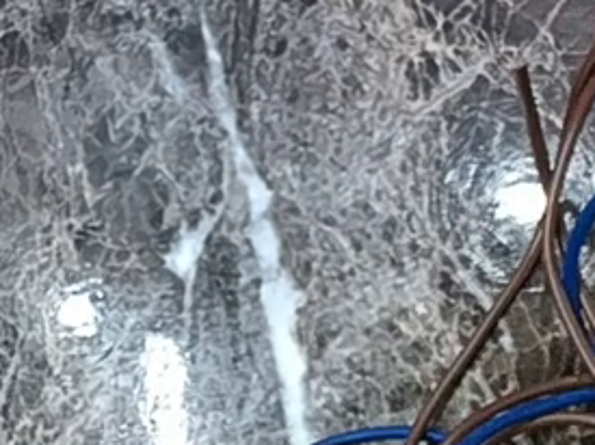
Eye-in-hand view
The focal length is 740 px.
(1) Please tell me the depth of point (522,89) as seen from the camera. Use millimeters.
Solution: Estimated at 113 mm.
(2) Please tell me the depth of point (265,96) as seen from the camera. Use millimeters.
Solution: Estimated at 130 mm.
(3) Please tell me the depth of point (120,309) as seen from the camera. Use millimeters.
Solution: Estimated at 123 mm.
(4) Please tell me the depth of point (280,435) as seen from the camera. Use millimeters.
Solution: Estimated at 108 mm.
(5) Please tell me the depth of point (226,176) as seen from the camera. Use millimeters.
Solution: Estimated at 127 mm.
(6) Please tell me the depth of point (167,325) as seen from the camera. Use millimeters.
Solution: Estimated at 120 mm.
